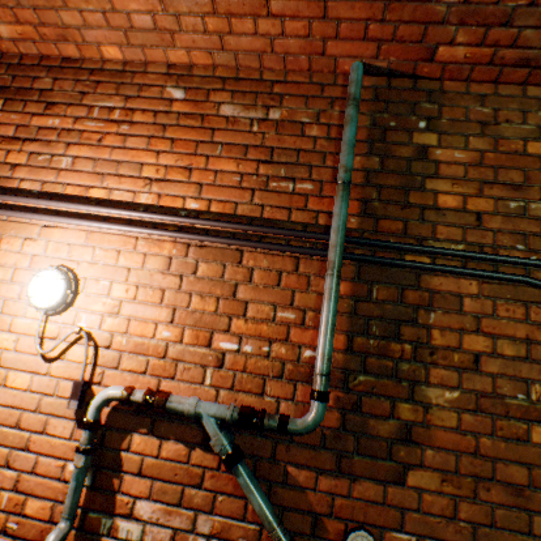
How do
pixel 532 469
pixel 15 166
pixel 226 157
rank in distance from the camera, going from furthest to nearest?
pixel 15 166 > pixel 226 157 > pixel 532 469

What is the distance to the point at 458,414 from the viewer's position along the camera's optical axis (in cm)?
208

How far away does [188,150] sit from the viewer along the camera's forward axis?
8.20 feet

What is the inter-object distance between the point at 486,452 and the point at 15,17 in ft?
11.8

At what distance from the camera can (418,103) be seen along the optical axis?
7.75 feet

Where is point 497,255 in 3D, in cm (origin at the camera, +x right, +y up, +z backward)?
(117, 9, -213)

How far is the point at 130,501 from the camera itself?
2.22 m

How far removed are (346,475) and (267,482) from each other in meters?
0.38

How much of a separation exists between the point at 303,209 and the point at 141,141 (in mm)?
1116

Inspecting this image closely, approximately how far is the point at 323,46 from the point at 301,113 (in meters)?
0.40

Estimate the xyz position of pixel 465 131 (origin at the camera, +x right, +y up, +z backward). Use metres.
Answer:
(1.13, 0.81, -2.30)

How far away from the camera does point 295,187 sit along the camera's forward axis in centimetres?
237

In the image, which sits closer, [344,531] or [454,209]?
[344,531]

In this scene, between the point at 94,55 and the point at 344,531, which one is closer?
the point at 344,531

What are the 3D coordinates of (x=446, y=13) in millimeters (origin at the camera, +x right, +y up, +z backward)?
(907, 1329, -1977)

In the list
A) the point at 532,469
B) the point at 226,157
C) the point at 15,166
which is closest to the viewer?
the point at 532,469

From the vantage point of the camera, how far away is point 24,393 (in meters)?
2.38

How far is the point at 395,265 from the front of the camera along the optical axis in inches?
86.8

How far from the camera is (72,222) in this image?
2.47m

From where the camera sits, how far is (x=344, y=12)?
6.79 feet

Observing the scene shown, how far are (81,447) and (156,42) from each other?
2309mm

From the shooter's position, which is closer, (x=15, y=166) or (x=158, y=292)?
(x=158, y=292)

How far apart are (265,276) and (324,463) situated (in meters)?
0.94
